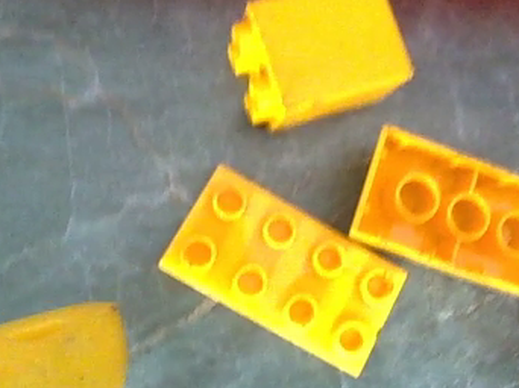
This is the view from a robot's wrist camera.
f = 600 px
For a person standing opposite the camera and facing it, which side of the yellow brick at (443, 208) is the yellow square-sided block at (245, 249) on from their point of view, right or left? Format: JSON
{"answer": "right"}
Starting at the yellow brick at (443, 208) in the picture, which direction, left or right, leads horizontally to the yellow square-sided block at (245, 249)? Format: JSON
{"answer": "left"}
